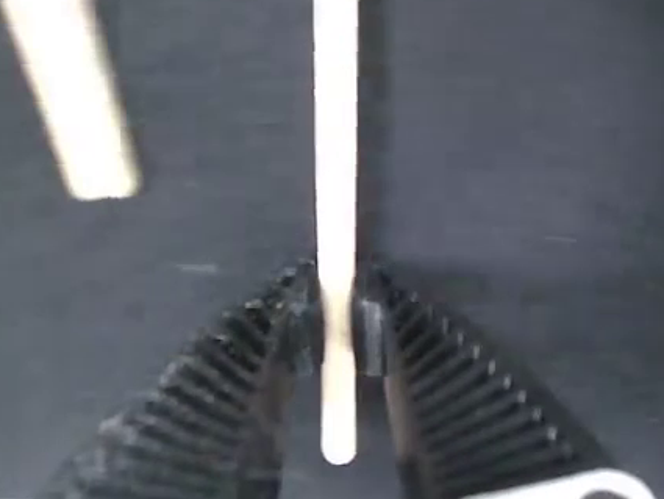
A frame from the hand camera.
Estimate the distance between the camera and the surface at (506,459). Report lengths in centimetres. Round it. 9
Estimate depth: the surface at (2,136). Report lengths in centimetres. Round it. 12
Less than 7 centimetres from the camera: is that where the surface at (132,127) is? Nope.
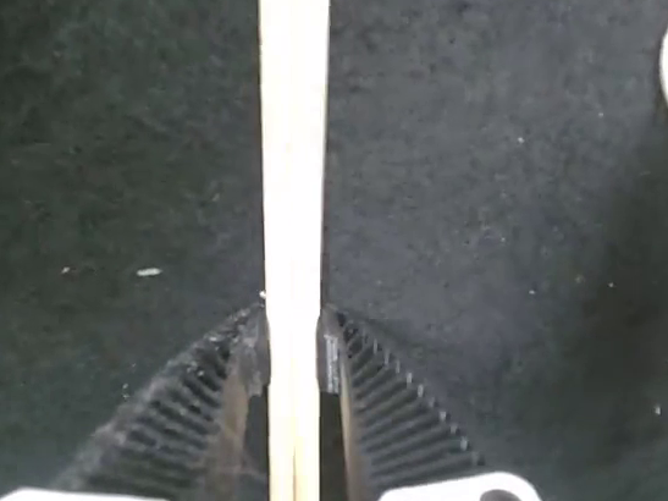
Estimate the distance between the camera and the surface at (504,252). Report lengths in centimetres. Round it. 13
Estimate depth: the surface at (193,456). Report lengths in centimetres. Round it. 9
Less than 28 centimetres from the camera: is that where the surface at (447,76) is? Yep.
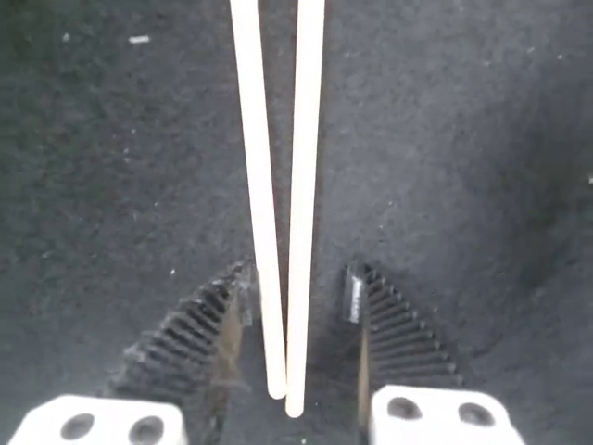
Estimate the distance between the camera and the surface at (533,69). Report lengths in centimetres. Round it. 10
Estimate depth: the surface at (180,322). Report lengths in centimetres. Round it. 10
Less than 30 centimetres from the camera: is that where the surface at (518,416) is? Yep.
